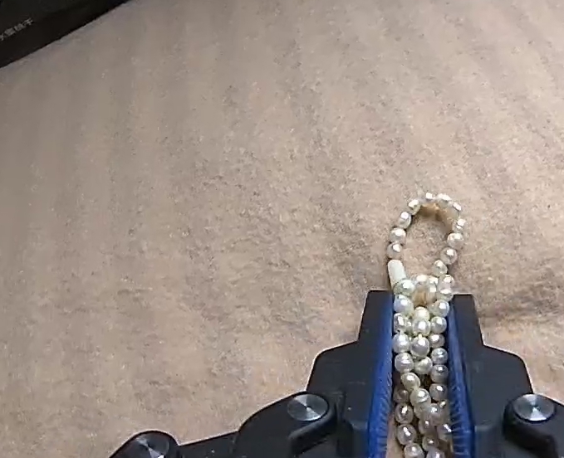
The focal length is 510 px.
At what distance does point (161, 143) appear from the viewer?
0.163 meters

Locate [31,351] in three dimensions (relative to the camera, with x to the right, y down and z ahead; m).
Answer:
(-0.077, 0.037, 0.137)

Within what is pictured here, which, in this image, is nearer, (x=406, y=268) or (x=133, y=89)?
(x=406, y=268)

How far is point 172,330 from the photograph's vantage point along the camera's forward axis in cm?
13.2

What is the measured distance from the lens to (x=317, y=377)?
0.313ft

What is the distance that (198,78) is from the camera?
0.572 ft

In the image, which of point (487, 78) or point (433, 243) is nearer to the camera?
point (433, 243)

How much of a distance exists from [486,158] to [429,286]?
1.75 inches

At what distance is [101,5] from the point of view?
0.677 ft

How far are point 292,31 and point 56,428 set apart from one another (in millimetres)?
153

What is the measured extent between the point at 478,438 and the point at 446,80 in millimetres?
117

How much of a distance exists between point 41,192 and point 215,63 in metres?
0.077

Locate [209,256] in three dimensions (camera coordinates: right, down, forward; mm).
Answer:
(-20, 8, 140)

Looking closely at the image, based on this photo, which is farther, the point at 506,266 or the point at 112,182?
the point at 112,182

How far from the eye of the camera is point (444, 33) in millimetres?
164

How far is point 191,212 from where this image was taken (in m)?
0.148

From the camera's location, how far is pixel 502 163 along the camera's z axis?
5.31 inches

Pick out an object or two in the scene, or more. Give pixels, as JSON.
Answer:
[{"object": "white pearl necklace", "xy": [424, 362]}]
